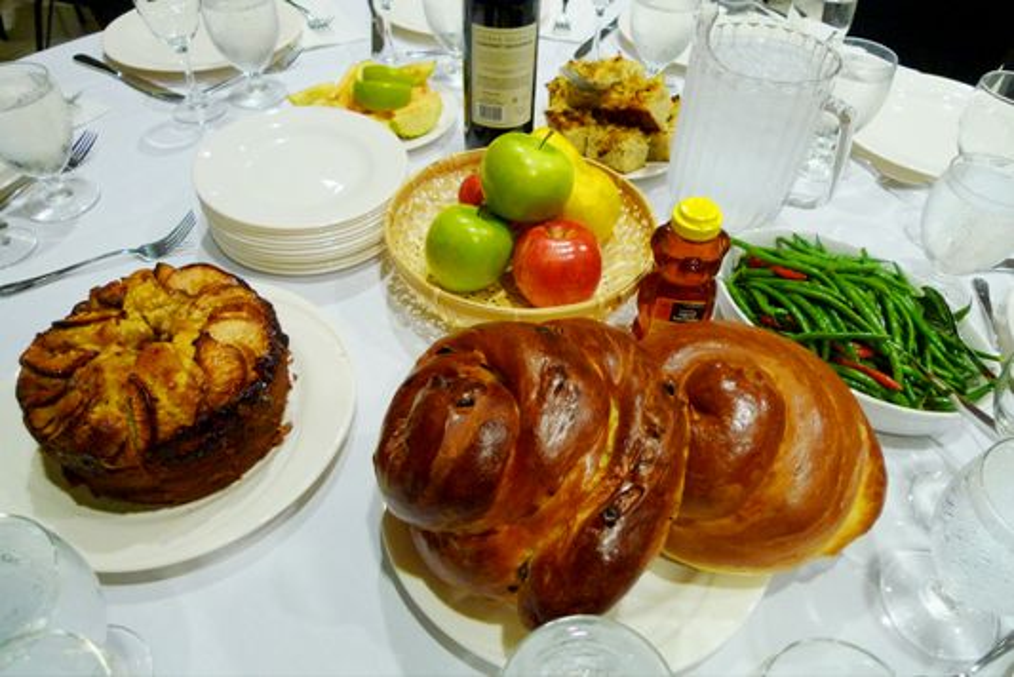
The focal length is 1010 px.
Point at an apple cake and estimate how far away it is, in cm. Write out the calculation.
Position in the image: (158, 385)
Edge pixels: (25, 425), (288, 345)
Span in pixels = sqrt((288 - 25)^2 + (425 - 345)^2) = 275 px
Actual span: about 21.6 cm
Distance = focal length * actual span / span in pixels = 1010 * 21.6 / 275 = 79.3 cm
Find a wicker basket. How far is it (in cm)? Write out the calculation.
Position in the image: (503, 295)
Edge pixels: (385, 234), (649, 267)
Span in pixels = sqrt((649 - 385)^2 + (267 - 234)^2) = 266 px
Actual span: about 27.4 cm
Distance = focal length * actual span / span in pixels = 1010 * 27.4 / 266 = 104.0 cm
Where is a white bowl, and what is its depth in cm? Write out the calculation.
Position in the image: (868, 404)
Edge pixels: (733, 248), (944, 430)
Span in pixels = sqrt((944 - 733)^2 + (430 - 248)^2) = 279 px
Actual span: about 24.0 cm
Distance = focal length * actual span / span in pixels = 1010 * 24.0 / 279 = 86.9 cm
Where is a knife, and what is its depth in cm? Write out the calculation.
Position in the image: (130, 78)
Edge pixels: (75, 56), (181, 99)
Span in pixels = sqrt((181 - 75)^2 + (99 - 56)^2) = 114 px
Actual span: about 14.6 cm
Distance = focal length * actual span / span in pixels = 1010 * 14.6 / 114 = 129.4 cm
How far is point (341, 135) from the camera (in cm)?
112.2
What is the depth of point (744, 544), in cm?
74.5
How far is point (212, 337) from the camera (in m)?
0.817
